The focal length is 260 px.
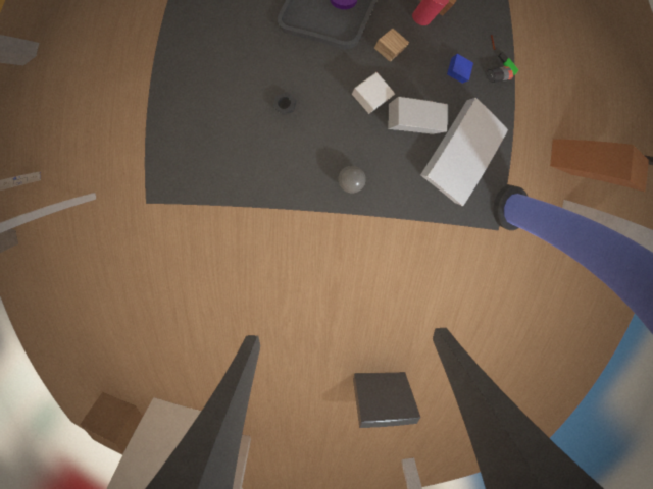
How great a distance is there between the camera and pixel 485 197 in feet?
1.41

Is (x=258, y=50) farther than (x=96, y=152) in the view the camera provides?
No

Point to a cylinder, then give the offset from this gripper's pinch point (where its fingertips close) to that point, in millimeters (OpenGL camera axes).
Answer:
(428,10), offset (150, 421, -149)

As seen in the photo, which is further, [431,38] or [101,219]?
[101,219]

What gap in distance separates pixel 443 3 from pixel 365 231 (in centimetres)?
109.7

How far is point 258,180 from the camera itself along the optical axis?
1.361ft

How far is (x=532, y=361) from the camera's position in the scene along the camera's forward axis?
1.72m

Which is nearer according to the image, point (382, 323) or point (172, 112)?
point (172, 112)

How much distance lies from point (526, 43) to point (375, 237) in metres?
1.60

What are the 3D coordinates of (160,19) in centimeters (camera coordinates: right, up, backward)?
(-93.6, 127.0, -87.0)

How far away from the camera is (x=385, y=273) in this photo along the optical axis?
4.520ft

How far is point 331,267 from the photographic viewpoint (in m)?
1.36

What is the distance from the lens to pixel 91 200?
1.15 metres

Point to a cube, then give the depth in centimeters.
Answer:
[391, 45], 31.4 centimeters

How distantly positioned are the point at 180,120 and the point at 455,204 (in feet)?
1.69

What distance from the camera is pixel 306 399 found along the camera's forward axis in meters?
1.71

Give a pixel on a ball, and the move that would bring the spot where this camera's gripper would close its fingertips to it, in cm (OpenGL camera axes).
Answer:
(352, 179), offset (2.7, 14.4, -25.0)

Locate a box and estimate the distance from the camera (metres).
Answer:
(465, 152), 0.372 metres

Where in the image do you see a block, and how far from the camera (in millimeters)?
(417, 115), 331 millimeters

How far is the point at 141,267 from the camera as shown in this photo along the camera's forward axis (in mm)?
1343

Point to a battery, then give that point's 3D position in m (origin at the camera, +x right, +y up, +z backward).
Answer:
(499, 74), at (0.311, 0.306, -0.329)

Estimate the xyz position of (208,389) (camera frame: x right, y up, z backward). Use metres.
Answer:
(-0.919, -1.134, -1.683)

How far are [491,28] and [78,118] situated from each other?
2.10m
